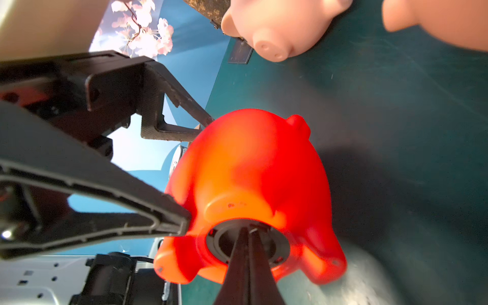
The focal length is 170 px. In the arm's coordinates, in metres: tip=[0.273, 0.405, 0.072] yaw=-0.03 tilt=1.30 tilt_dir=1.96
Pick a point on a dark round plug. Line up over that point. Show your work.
Dark round plug: pixel (279, 245)
Going straight down, the gripper lands at: (244, 240)
Error right in the image ~ 0.019 m
Error up in the image ~ -0.003 m
Image right, in the arm's axes = (cos(yaw), sin(yaw)) = (cos(-0.03), sin(-0.03)) = (1.000, -0.030)
Image up, in the arm's axes = (-sin(yaw), cos(yaw)) = (0.030, 1.000)
Move = error right * image right + error up * image up = 0.019 * (1.000, -0.030) + (-0.003) * (0.030, 1.000) = (0.019, -0.004) m
New position = tip + move = (0.273, 0.405) + (0.019, -0.004) = (0.292, 0.401) m
Length of the move = sqrt(0.019**2 + (-0.004)**2) = 0.019 m
Already lined up (within 0.02 m)? 0.019 < 0.02, so yes
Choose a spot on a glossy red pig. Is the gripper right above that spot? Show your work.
Glossy red pig: pixel (253, 179)
Going straight down, the gripper lands at: (244, 240)
Error right in the image ~ 0.035 m
Error up in the image ~ 0.017 m
Image right, in the arm's axes = (cos(yaw), sin(yaw)) = (cos(-0.03), sin(-0.03)) = (1.000, -0.030)
Image up, in the arm's axes = (-sin(yaw), cos(yaw)) = (0.030, 1.000)
Move = error right * image right + error up * image up = 0.035 * (1.000, -0.030) + 0.017 * (0.030, 1.000) = (0.036, 0.016) m
New position = tip + move = (0.273, 0.405) + (0.036, 0.016) = (0.309, 0.421) m
Length of the move = sqrt(0.036**2 + 0.016**2) = 0.039 m
Lined up (within 0.02 m)? 0.039 >= 0.02, so no
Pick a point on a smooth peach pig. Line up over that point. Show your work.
Smooth peach pig: pixel (277, 29)
Going straight down, the gripper lands at: (244, 240)
Error right in the image ~ 0.044 m
Error up in the image ~ 0.162 m
Image right, in the arm's axes = (cos(yaw), sin(yaw)) = (cos(-0.03), sin(-0.03)) = (1.000, -0.030)
Image up, in the arm's axes = (-sin(yaw), cos(yaw)) = (0.030, 1.000)
Move = error right * image right + error up * image up = 0.044 * (1.000, -0.030) + 0.162 * (0.030, 1.000) = (0.049, 0.161) m
New position = tip + move = (0.273, 0.405) + (0.049, 0.161) = (0.322, 0.566) m
Length of the move = sqrt(0.049**2 + 0.161**2) = 0.168 m
Already lined up (within 0.02 m)? 0.168 >= 0.02, so no
